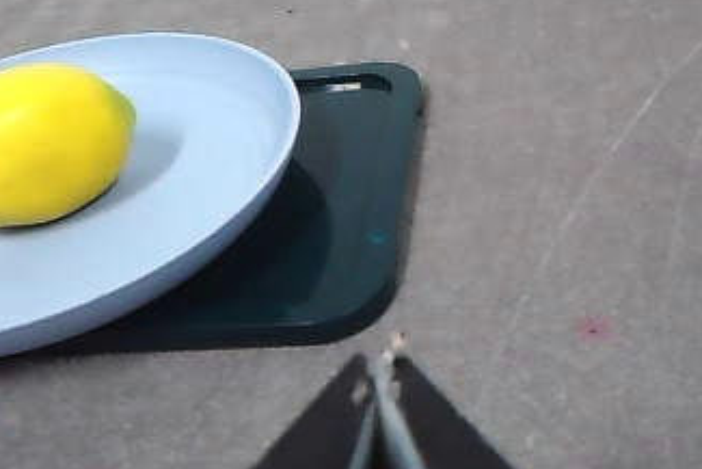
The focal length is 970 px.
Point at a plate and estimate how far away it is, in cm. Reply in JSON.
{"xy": [212, 165], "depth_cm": 36.9}
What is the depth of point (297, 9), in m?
0.497
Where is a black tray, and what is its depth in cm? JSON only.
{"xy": [338, 228], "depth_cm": 33.7}
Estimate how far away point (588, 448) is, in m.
0.254
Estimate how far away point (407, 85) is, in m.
0.402
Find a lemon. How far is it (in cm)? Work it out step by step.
Pixel: (18, 141)
Edge pixels: (19, 65), (19, 225)
Apparent size = 225 - 65 = 160 px
True size: about 5.7 cm
Distance = focal length * true size / apparent size = 970 * 5.7 / 160 = 34.6 cm
